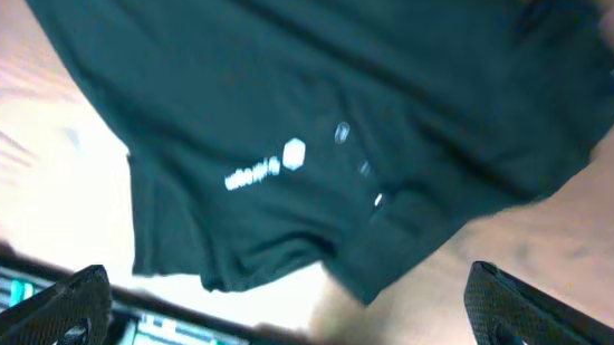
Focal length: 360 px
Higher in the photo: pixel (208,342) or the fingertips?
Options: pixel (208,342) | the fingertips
the fingertips
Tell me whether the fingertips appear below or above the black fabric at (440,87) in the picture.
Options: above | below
below
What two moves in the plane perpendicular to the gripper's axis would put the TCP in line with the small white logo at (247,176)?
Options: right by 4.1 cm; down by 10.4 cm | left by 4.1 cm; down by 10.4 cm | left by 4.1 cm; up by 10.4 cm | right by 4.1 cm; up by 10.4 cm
left by 4.1 cm; down by 10.4 cm
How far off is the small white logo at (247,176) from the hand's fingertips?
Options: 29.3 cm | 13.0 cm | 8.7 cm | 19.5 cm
29.3 cm
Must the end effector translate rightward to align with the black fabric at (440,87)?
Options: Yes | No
Yes
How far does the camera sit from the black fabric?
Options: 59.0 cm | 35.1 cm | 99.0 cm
35.1 cm
